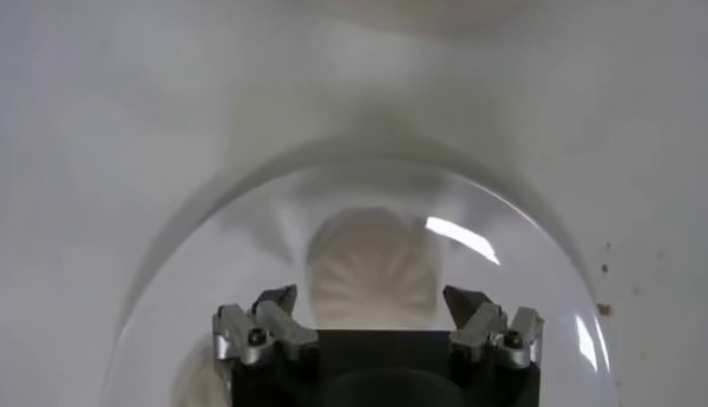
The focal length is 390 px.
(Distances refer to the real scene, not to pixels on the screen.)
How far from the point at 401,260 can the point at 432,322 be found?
5.3 centimetres

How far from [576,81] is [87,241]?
341 millimetres

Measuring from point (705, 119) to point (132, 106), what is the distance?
1.324 ft

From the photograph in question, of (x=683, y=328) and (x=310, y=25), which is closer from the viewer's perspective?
(x=310, y=25)

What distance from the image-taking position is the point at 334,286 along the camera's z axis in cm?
24.5

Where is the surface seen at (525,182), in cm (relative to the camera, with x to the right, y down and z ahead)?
(11.9, -1.5, 26.7)

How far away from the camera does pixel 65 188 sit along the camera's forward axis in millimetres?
231

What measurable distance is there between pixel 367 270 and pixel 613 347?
7.49 inches

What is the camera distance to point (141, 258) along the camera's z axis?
23.6 cm

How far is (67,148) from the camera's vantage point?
0.759 ft

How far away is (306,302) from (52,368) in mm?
155

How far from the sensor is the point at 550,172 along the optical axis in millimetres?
270

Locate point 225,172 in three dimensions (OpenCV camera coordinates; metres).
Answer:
(-0.081, -0.019, 0.243)

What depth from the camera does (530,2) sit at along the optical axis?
0.881 feet

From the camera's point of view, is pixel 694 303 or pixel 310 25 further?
pixel 694 303

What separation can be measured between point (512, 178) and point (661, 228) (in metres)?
0.122

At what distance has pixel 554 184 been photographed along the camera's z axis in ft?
0.886

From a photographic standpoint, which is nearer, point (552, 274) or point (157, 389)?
point (157, 389)

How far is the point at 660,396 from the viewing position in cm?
28.1

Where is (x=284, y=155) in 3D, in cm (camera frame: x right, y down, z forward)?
(-4.4, -3.1, 24.7)

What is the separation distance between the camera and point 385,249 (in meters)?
0.247
